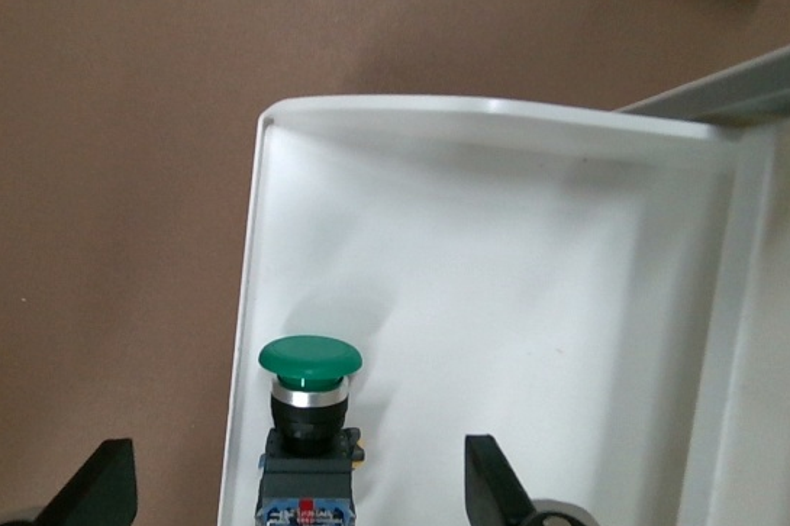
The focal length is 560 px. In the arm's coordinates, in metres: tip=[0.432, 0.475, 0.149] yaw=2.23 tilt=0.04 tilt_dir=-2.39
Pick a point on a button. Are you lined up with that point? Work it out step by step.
Button: pixel (306, 451)
Going straight down, the gripper lands at: (305, 404)
Gap right in the image ≈ -0.001 m
Gap up in the image ≈ -0.019 m
Image right, in the arm's axes = (cos(yaw), sin(yaw)) = (cos(2.23), sin(2.23)) = (-0.612, 0.790)
Image up, in the arm's axes = (-sin(yaw), cos(yaw)) = (-0.790, -0.612)
Move = gap right · image right + gap up · image up = -0.001 · (-0.612, 0.790) + (-0.019) · (-0.790, -0.612) = (0.016, 0.011) m
New position = tip + move = (0.432, 0.475) + (0.016, 0.011) = (0.448, 0.486) m
Length of the move = √(0.016² + 0.011²) = 0.019 m
Lined up (within 0.02 m)? 0.019 < 0.02, so yes
